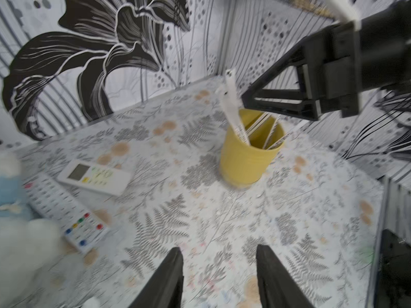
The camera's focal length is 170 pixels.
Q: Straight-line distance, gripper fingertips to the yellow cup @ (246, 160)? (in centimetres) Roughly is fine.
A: 24 centimetres.
